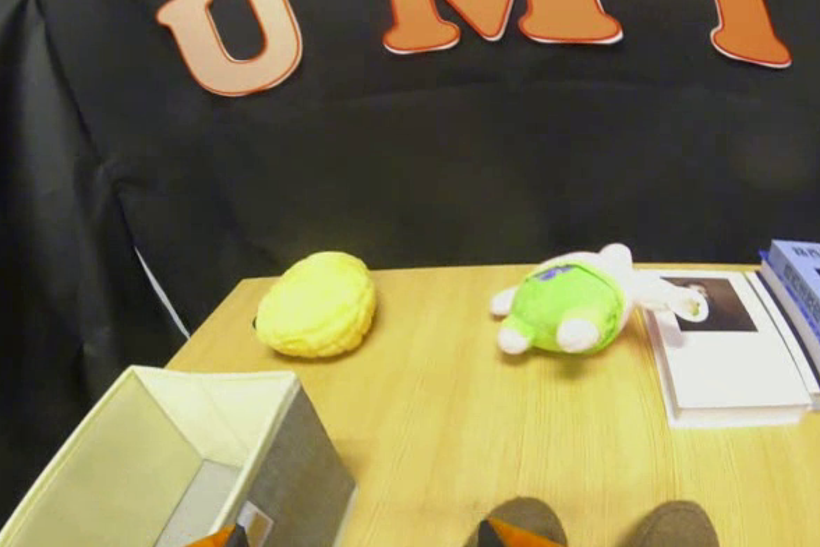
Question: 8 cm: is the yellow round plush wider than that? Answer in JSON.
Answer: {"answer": true}

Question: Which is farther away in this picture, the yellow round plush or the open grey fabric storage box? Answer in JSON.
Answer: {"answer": "yellow round plush"}

